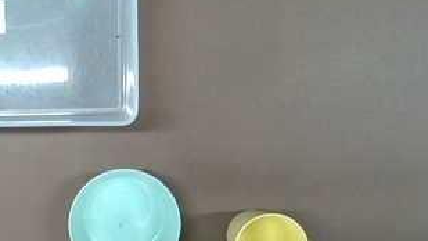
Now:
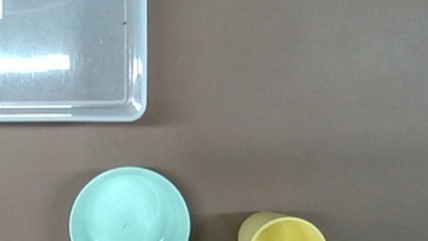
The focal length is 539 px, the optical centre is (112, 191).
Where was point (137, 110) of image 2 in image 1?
[130, 115]
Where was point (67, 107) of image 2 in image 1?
[65, 114]
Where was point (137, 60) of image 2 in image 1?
[130, 70]
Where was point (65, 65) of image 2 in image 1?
[64, 76]
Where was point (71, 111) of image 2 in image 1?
[69, 117]
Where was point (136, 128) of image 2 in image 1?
[130, 133]
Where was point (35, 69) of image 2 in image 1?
[35, 80]
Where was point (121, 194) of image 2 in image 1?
[116, 195]
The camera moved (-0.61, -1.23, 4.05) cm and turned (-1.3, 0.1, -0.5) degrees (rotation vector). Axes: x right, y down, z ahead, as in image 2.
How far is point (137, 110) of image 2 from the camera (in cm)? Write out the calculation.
Match in image 1: (130, 115)
Lens distortion: small
With the camera's turn undone = (130, 115) rotated by (1.3, -0.1, 0.5) degrees = (130, 103)
Parallax in x = 130 - 137 = -7 px, too small to triangulate
Depth ≈ 46.6 cm
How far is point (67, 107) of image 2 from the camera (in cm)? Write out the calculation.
Match in image 1: (65, 114)
Lens distortion: small
With the camera's turn undone = (65, 114) rotated by (1.3, -0.1, 0.5) degrees = (65, 101)
Parallax in y = 101 - 107 = -6 px, too small to triangulate
Depth ≈ 55.5 cm
